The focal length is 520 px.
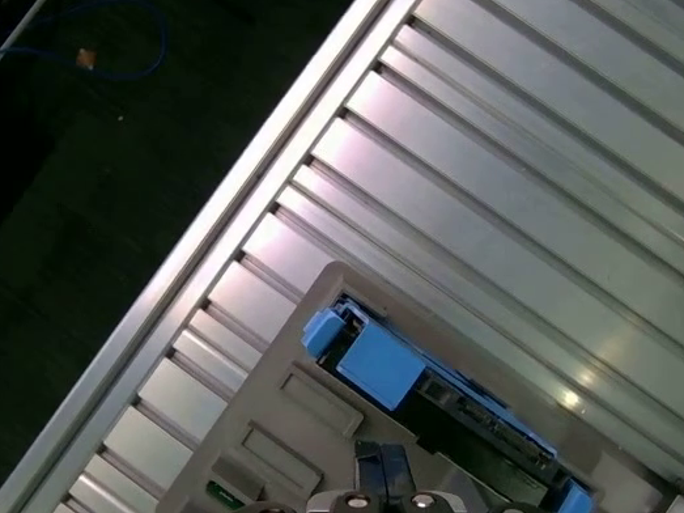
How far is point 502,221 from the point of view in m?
0.345

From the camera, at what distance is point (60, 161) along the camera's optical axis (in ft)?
3.805

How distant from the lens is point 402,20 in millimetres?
349

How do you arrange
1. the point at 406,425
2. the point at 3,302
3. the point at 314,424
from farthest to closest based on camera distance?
the point at 3,302, the point at 314,424, the point at 406,425

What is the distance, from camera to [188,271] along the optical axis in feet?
1.161

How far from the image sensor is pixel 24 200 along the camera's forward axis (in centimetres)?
115.7

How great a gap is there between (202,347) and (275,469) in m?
0.091

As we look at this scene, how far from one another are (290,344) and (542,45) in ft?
0.864

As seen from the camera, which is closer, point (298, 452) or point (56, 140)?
point (298, 452)

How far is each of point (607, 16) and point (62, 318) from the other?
1174mm

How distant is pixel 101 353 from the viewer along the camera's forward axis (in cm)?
34.6

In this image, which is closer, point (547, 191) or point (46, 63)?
point (547, 191)

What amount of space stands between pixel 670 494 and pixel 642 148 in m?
0.229

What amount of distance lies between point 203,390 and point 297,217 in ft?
0.428

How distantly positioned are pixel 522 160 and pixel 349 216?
0.402ft

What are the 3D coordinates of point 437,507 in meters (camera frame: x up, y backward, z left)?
(-0.054, -0.112, -0.021)

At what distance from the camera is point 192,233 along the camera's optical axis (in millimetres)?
347

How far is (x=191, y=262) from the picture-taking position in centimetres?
35.0

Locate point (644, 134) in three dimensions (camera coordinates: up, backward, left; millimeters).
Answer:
(83, -343, -204)

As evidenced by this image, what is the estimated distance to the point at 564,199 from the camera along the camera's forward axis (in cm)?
34.4

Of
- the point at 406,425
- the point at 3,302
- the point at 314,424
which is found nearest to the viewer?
the point at 406,425

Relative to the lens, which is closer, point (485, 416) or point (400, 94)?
point (485, 416)

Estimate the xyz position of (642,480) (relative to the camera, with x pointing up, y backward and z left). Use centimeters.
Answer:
(-14.8, -33.7, -19.9)
